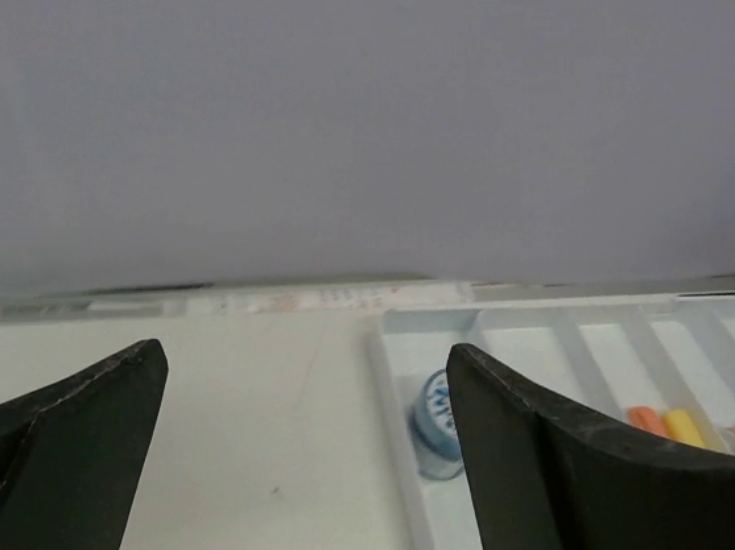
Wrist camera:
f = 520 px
Taken left-right from the claw, the yellow marker at [680, 422] is located 32 cm right.
Depth-wise, along the approach, the yellow marker at [680, 422] lies in front of the fingers by 12 cm.
